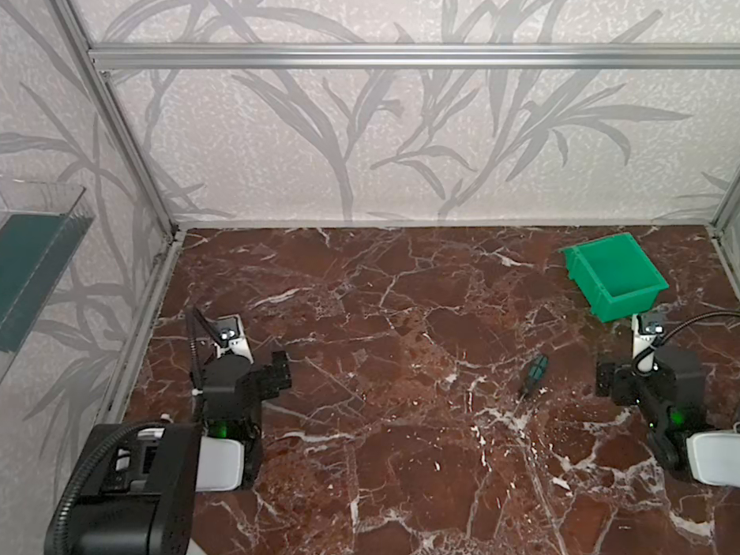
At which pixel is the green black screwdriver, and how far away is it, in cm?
(540, 368), 99.7 cm
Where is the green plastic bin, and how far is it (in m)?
(614, 275), 1.052 m
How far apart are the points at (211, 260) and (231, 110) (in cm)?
30.6
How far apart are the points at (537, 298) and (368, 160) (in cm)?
42.9
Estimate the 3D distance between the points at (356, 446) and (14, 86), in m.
0.726
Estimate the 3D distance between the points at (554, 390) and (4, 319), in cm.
78.4
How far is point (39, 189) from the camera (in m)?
0.875
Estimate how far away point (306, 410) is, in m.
0.969
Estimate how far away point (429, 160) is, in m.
1.160
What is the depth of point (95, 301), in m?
1.027
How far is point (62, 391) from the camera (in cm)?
92.8
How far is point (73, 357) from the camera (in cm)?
96.0
